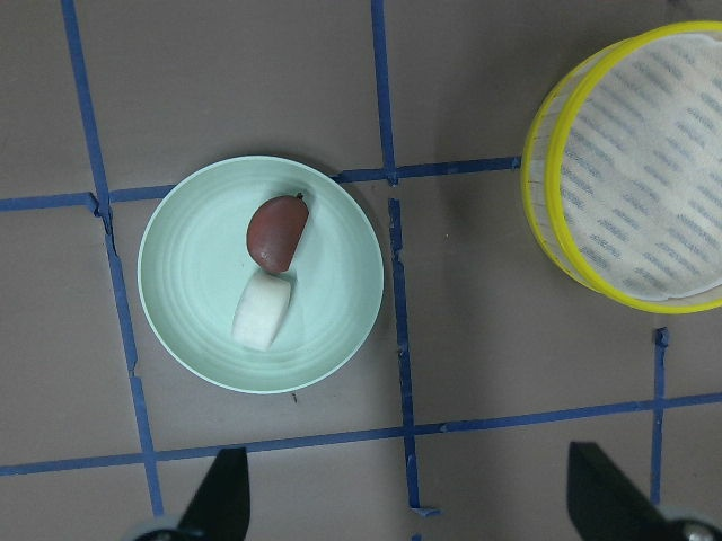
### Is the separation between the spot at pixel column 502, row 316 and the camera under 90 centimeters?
yes

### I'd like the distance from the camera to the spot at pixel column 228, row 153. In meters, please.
0.43 meters

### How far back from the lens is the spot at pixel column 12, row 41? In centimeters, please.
41 centimeters

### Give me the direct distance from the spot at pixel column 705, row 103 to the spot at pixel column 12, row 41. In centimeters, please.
55 centimeters

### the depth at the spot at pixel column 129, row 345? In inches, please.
18 inches

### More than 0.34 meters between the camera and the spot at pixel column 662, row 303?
yes

